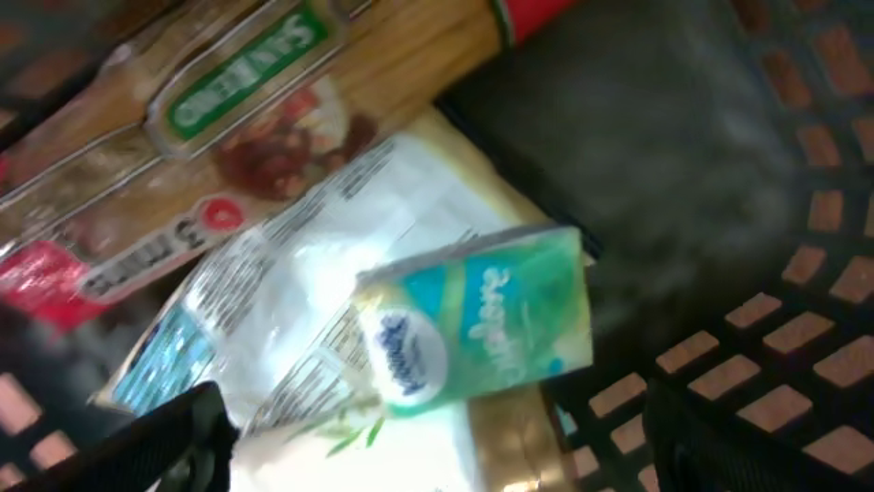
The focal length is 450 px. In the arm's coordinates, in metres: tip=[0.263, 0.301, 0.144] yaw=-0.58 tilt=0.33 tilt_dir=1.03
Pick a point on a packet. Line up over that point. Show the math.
Packet: at (256, 89)
Where the gripper would land: (440, 284)
Gap right in the image: about -0.066 m
Gap up in the image: about 0.081 m
Image right, in the arm's axes = (cos(yaw), sin(yaw)) = (cos(-0.58), sin(-0.58)) = (0.836, -0.548)
Image up, in the arm's axes = (-sin(yaw), cos(yaw)) = (0.548, 0.836)
Move = gap right * image right + gap up * image up = -0.066 * (0.836, -0.548) + 0.081 * (0.548, 0.836) = (-0.011, 0.104) m
Target = tip + move = (0.263, 0.301) + (-0.011, 0.104) = (0.252, 0.405) m
Length of the move = sqrt((-0.011)^2 + 0.104^2) = 0.105 m
Lined up before the move (within 0.02 m)? 0.105 >= 0.02, so no
